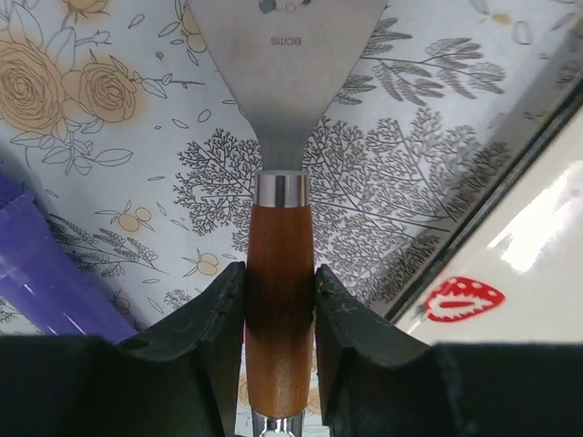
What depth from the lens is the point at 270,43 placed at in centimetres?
11.5

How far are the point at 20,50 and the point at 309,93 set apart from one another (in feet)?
0.448

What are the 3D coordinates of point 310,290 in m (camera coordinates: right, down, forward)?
(0.006, 0.025, 0.133)

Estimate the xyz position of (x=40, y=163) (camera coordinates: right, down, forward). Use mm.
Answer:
(-127, -28, 194)

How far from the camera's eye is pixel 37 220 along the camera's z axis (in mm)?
190

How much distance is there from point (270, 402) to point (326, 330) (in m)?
0.057

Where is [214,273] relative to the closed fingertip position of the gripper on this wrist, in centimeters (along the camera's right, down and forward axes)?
(-3.7, 1.0, 6.5)

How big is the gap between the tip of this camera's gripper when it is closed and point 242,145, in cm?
6.2

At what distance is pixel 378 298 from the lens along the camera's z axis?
208mm

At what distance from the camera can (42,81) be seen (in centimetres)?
17.3

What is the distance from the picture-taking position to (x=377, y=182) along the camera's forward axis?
6.97 inches

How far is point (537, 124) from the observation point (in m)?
0.156

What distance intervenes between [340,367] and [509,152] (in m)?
0.137

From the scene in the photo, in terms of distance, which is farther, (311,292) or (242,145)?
(242,145)

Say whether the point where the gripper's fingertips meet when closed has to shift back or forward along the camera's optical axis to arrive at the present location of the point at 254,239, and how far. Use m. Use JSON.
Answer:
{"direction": "back", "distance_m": 0.019}

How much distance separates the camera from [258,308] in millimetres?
129

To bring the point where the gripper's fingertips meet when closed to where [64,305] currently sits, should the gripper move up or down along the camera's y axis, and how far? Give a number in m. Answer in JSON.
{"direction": "down", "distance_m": 0.024}

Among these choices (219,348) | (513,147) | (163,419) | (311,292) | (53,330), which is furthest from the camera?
(53,330)

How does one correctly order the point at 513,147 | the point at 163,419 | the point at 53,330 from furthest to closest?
the point at 53,330, the point at 513,147, the point at 163,419

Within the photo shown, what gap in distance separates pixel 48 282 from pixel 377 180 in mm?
169

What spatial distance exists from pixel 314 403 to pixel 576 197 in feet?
0.626

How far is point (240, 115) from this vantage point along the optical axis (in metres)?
0.170

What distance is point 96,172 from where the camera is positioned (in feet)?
0.631

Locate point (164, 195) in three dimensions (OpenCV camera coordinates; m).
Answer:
(-0.063, -0.012, 0.194)

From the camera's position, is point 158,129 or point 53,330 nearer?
point 158,129

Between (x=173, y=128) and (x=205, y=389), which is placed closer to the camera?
(x=205, y=389)

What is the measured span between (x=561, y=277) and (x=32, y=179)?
0.266m
